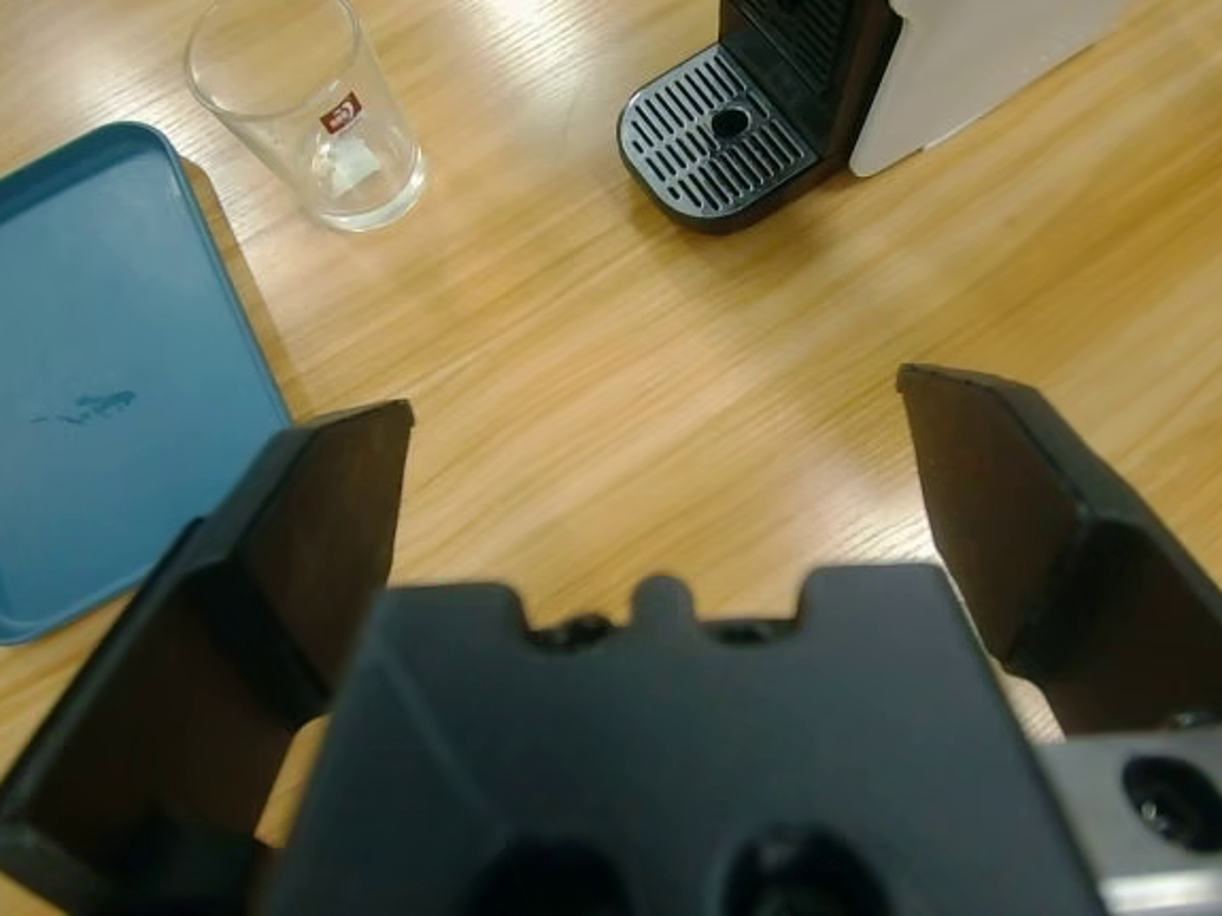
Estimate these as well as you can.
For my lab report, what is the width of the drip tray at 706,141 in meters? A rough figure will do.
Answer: 0.09 m
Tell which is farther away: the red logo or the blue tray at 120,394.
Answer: The blue tray
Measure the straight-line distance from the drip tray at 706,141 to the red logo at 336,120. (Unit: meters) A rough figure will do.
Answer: 0.16 m
